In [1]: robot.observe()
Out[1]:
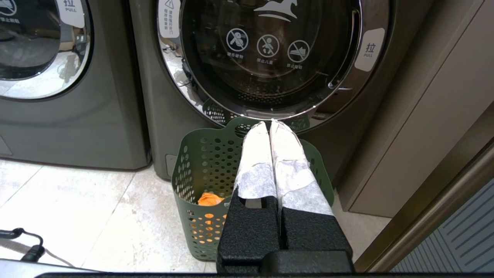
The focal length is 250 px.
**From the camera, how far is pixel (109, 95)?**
Approximately 28.6 inches.

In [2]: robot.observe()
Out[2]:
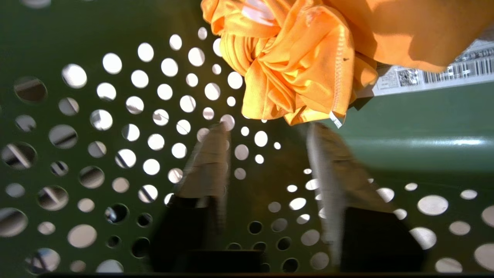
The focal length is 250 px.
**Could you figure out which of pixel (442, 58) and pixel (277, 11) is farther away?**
Pixel (277, 11).

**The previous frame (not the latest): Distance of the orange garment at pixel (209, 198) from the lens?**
Approximately 31.9 inches.

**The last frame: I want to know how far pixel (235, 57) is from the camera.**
Approximately 9.0 inches.

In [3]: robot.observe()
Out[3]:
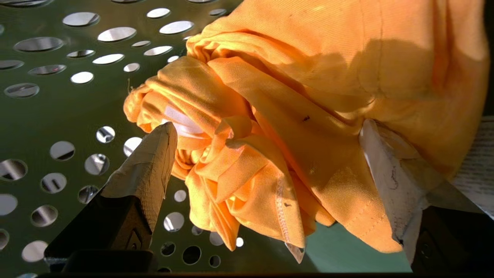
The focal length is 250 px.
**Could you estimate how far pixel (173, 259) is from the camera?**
Approximately 9.2 inches.

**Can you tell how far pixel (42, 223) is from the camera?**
Approximately 6.9 inches.

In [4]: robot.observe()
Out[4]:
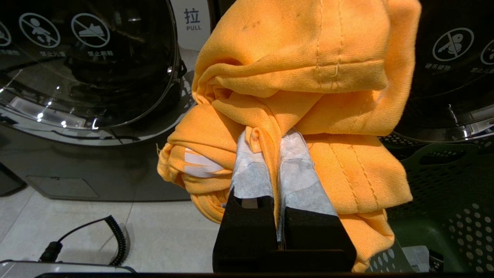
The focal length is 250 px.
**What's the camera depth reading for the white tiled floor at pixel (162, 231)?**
Approximately 28.6 inches.

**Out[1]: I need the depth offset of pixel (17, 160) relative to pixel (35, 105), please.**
Approximately 6.6 inches.

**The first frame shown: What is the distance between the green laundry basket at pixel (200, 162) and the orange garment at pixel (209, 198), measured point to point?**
Approximately 5.3 inches.

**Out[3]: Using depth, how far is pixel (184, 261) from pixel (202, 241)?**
Approximately 0.9 inches.

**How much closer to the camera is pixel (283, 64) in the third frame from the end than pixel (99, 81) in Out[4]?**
9.3 inches.

